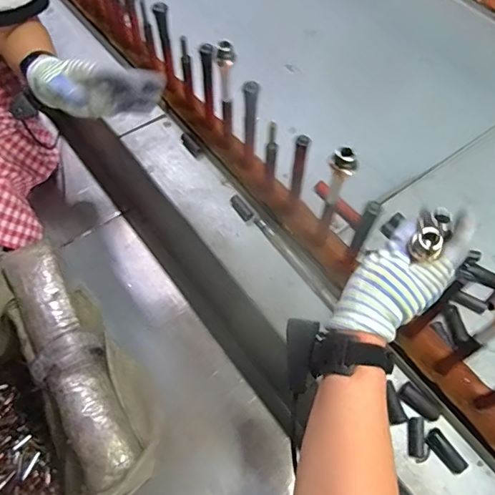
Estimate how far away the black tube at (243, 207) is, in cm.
66.6
